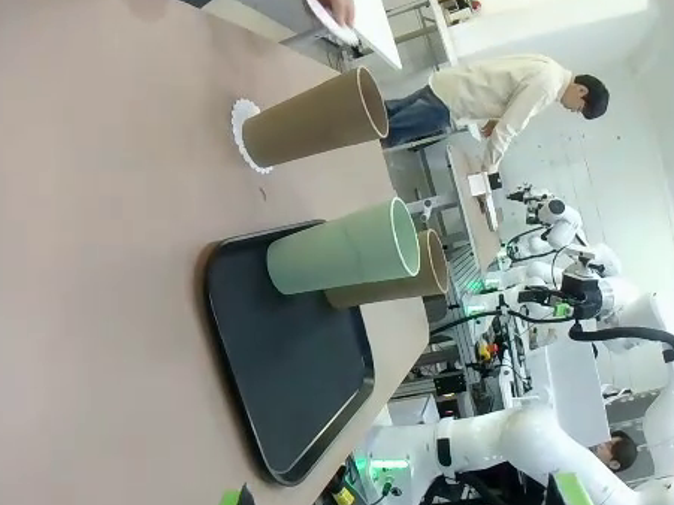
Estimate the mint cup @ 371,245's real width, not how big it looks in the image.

Roughly 7.4 cm

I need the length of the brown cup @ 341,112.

Roughly 16.9 cm

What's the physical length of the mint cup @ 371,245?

Roughly 17.2 cm

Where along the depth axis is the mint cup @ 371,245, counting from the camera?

Roughly 54.9 cm

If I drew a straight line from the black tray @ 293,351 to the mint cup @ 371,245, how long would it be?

Roughly 16.4 cm

